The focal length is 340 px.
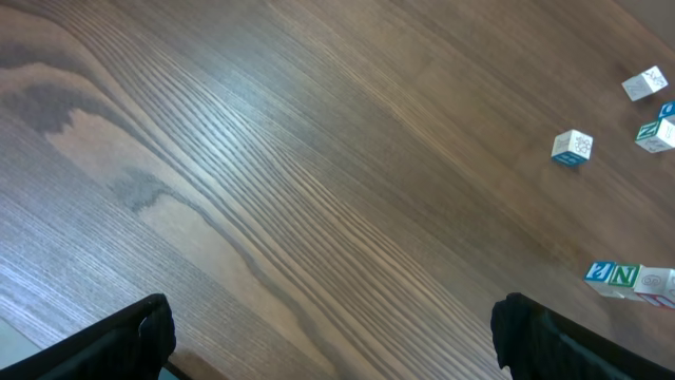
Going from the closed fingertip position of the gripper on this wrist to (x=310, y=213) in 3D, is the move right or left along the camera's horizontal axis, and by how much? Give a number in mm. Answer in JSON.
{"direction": "left", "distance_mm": 30}

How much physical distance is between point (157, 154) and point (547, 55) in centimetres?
51.8

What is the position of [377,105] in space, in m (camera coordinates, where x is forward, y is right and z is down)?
(0.416, 0.046, -0.104)

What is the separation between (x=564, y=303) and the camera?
40.9 cm

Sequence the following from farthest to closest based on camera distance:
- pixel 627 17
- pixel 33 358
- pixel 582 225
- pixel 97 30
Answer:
pixel 627 17
pixel 582 225
pixel 97 30
pixel 33 358

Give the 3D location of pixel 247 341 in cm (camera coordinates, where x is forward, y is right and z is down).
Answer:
(34.6, -9.3, 15.3)

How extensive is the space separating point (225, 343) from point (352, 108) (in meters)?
0.292

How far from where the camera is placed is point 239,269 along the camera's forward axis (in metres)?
0.357

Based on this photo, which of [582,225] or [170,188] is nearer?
[170,188]

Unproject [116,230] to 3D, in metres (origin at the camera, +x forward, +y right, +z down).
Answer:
(0.345, -0.226, 0.040)

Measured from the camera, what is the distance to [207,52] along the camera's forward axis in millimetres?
393

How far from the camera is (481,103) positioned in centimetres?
44.0

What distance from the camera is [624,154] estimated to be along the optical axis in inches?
18.18

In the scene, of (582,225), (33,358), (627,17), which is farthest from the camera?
(627,17)

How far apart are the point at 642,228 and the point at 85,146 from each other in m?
0.677

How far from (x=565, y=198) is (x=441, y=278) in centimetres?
20.0

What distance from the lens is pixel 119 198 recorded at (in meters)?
0.351

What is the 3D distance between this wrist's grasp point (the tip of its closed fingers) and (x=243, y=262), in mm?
285

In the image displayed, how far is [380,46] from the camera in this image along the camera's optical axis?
431 mm

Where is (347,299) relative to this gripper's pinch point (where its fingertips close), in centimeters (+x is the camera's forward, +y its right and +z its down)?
(27.4, 1.0, 8.3)

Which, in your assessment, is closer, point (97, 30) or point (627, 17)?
point (97, 30)

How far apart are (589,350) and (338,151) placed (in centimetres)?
34.6

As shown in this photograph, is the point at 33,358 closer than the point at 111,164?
Yes

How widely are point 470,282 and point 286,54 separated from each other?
0.345 metres

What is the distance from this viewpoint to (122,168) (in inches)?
14.02

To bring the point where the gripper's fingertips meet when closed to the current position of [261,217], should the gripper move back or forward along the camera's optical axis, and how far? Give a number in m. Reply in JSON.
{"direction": "forward", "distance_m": 0.275}

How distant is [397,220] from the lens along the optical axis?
39.4cm
